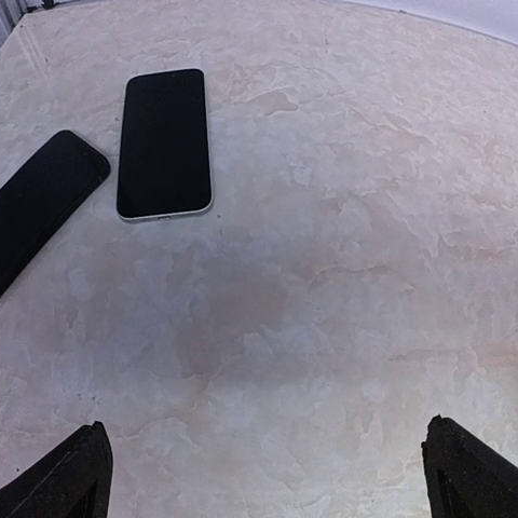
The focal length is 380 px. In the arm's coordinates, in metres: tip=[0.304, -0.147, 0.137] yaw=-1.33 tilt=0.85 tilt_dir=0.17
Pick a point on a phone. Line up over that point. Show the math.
Phone: pixel (165, 178)
Going straight down, the gripper lands at: (249, 428)
Error right in the image: about -0.059 m
Error up in the image: about 0.169 m
Image right, in the arm's axes = (cos(yaw), sin(yaw)) = (cos(-1.33), sin(-1.33)) = (0.238, -0.971)
Image up, in the arm's axes = (-sin(yaw), cos(yaw)) = (0.971, 0.238)
Move = error right * image right + error up * image up = -0.059 * (0.238, -0.971) + 0.169 * (0.971, 0.238) = (0.150, 0.098) m
New position = tip + move = (0.304, -0.147) + (0.150, 0.098) = (0.454, -0.049) m
Distance to move = sqrt(0.150^2 + 0.098^2) = 0.179 m
Already lined up (within 0.02 m)? 0.179 >= 0.02, so no
